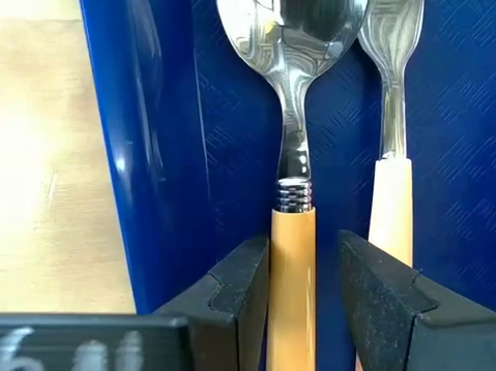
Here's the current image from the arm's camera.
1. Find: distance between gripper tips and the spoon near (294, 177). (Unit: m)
0.027
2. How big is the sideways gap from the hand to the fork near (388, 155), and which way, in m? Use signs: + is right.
+0.023
